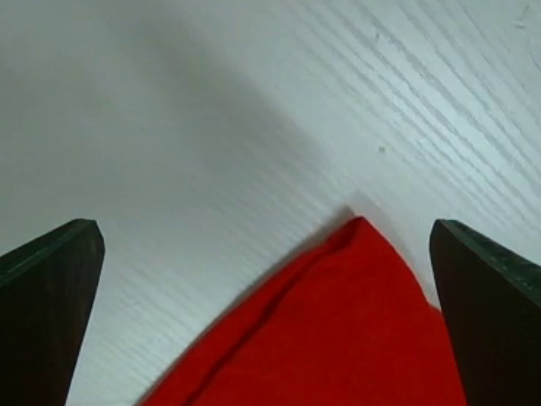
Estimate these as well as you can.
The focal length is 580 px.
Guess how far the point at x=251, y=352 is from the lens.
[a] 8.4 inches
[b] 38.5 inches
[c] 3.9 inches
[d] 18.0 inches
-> [a]
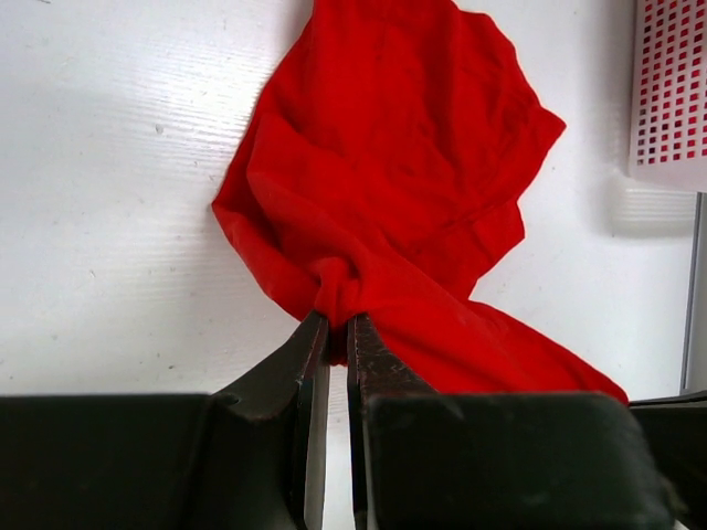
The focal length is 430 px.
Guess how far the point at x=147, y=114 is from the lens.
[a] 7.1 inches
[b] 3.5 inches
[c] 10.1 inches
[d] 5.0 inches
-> [c]
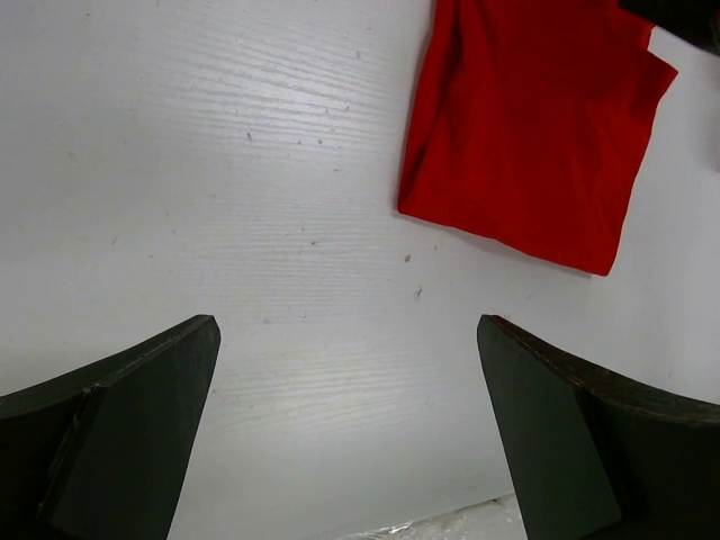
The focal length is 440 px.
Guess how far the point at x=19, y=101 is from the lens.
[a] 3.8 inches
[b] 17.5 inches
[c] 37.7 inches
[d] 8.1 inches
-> [d]
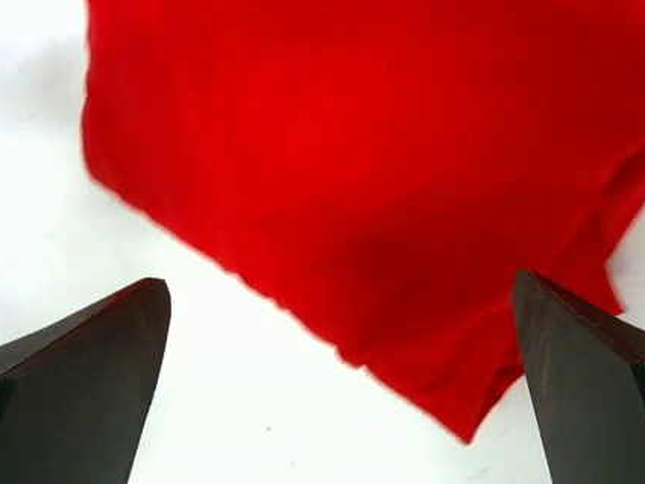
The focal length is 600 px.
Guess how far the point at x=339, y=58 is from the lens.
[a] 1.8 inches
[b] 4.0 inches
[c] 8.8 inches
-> [c]
